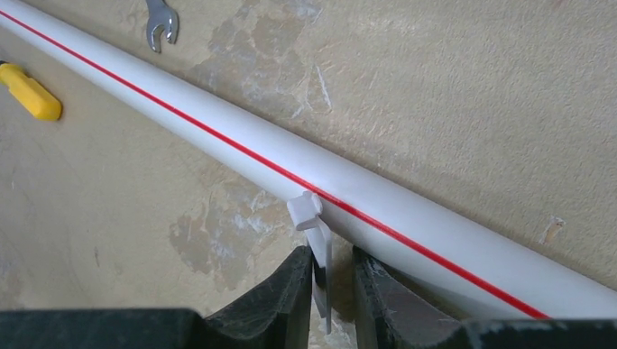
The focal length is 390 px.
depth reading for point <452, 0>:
13.7cm.
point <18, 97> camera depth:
31.0cm.
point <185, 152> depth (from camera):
21.7cm.
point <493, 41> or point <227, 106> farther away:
Point <227, 106>.
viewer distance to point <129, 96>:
20.5cm.
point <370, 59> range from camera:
15.5cm.
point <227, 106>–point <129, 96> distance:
6.6cm.
